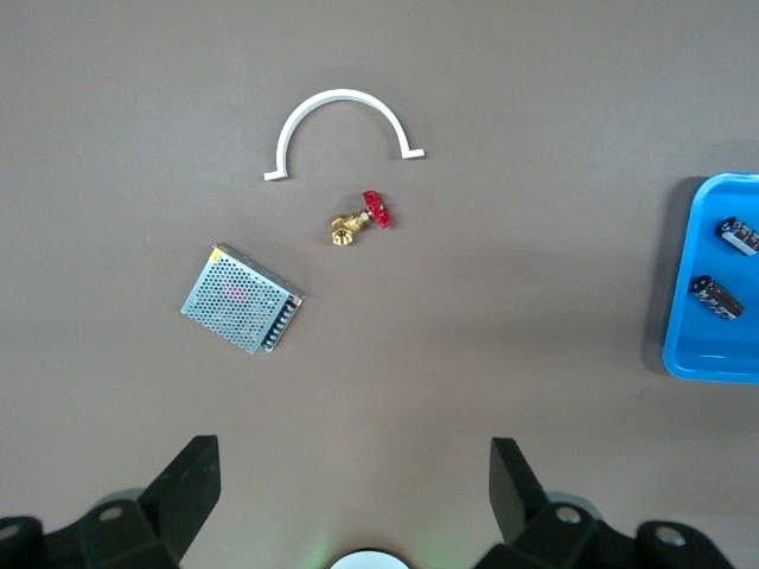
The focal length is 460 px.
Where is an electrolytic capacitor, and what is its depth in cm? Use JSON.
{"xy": [705, 287], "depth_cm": 57.6}
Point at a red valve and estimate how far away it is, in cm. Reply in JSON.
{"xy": [375, 206], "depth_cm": 55.2}
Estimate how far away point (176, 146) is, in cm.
58.5
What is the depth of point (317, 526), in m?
0.691
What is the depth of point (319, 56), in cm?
55.9
